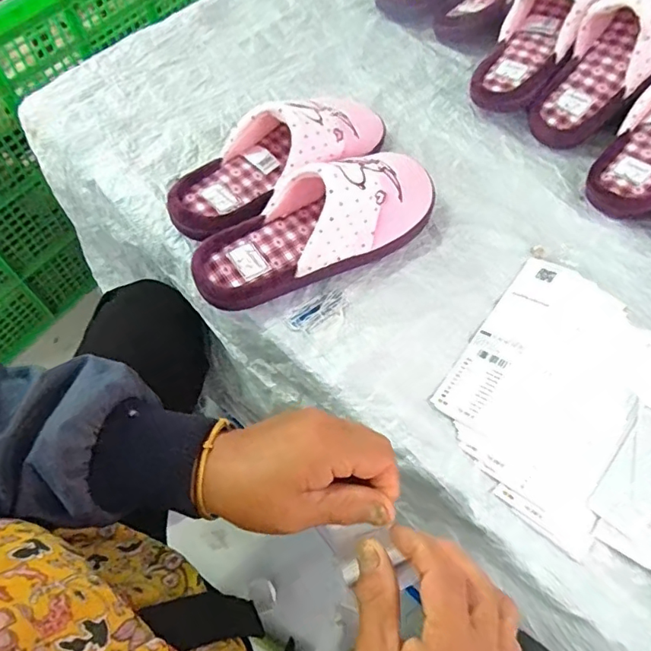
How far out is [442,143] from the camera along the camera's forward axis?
57.2 centimetres

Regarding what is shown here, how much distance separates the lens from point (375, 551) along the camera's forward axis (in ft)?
0.968

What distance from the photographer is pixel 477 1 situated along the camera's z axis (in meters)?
0.636

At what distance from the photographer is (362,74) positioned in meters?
0.626

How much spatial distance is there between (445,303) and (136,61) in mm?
470

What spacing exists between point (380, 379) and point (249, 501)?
0.167 metres

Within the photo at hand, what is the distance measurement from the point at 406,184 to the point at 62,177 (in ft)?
1.210

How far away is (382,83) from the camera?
2.018ft

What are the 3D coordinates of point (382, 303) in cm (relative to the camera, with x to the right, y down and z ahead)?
(5.1, -2.0, 46.3)

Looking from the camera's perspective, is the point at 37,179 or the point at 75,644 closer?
the point at 75,644

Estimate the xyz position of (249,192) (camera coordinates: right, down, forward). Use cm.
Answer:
(-7.3, -12.7, 49.0)

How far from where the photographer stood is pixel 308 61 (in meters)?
0.625

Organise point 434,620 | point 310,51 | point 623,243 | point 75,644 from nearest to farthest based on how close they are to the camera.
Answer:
point 75,644
point 434,620
point 623,243
point 310,51

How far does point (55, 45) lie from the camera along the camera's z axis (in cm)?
73.7

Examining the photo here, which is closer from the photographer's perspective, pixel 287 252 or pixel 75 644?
pixel 75 644

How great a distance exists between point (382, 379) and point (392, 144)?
0.938 ft

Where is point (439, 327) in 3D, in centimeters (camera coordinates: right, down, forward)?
(10.1, 0.2, 45.4)

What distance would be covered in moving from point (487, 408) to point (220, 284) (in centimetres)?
24.3

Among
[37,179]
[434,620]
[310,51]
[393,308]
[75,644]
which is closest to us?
[75,644]

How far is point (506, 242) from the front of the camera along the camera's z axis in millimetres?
504

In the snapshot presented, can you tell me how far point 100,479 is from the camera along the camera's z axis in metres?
0.306

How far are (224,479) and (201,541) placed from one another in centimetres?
62.4
